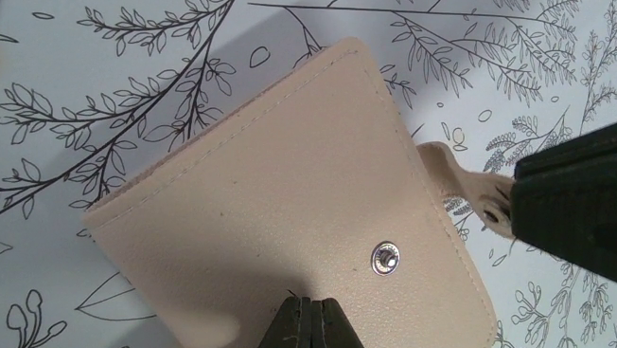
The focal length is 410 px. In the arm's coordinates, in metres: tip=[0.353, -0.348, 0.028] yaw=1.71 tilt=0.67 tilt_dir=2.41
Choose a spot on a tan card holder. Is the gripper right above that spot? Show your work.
Tan card holder: pixel (254, 220)
Going straight down, the gripper lands at: (276, 297)
Gap right in the image ≈ -0.014 m
Gap up in the image ≈ 0.024 m
Image right, in the arm's axes = (cos(yaw), sin(yaw)) = (cos(1.71), sin(1.71)) = (-0.139, 0.990)
Image up, in the arm's axes = (-sin(yaw), cos(yaw)) = (-0.990, -0.139)
Move = gap right × image right + gap up × image up = -0.014 × (-0.139, 0.990) + 0.024 × (-0.990, -0.139) = (-0.022, -0.017) m
New position = tip + move = (0.353, -0.348) + (-0.022, -0.017) = (0.331, -0.365) m
Distance to move = √((-0.022)² + (-0.017)²) = 0.028 m
Lined up (within 0.02 m)? 0.028 ≥ 0.02, so no
